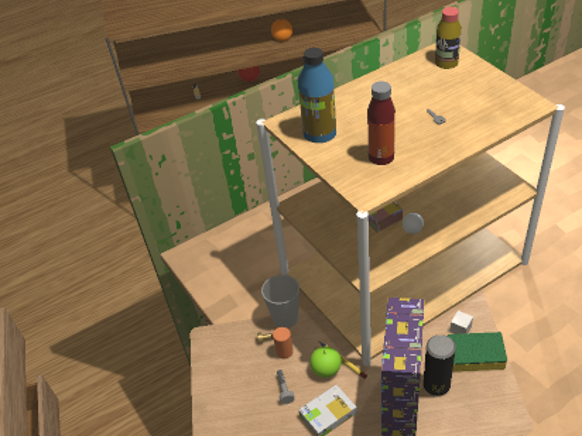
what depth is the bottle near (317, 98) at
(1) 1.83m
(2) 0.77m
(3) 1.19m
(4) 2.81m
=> (3)
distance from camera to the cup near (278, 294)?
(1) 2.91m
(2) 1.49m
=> (2)
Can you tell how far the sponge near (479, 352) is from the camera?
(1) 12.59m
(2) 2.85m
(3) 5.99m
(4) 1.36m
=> (4)
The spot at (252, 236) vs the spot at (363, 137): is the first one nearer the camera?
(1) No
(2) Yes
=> (1)
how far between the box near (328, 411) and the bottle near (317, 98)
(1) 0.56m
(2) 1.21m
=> (1)
